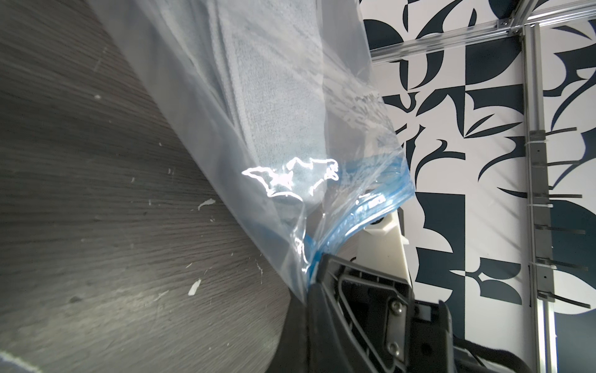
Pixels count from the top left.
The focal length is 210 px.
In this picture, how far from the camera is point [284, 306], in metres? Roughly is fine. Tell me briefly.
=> In this image, the depth of point [284, 306] is roughly 0.28 metres.
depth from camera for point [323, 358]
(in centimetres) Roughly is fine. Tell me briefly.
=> The camera is separated from point [323, 358] by 6 centimetres.
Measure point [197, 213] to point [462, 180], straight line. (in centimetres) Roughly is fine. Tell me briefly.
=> Measured point to point, point [197, 213] and point [462, 180] are 74 centimetres apart.
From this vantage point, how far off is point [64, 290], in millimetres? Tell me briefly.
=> The range from the camera to point [64, 290] is 99 millimetres.
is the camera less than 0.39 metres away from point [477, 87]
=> No.
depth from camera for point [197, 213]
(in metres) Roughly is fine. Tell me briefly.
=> The camera sees point [197, 213] at a depth of 0.16 metres.
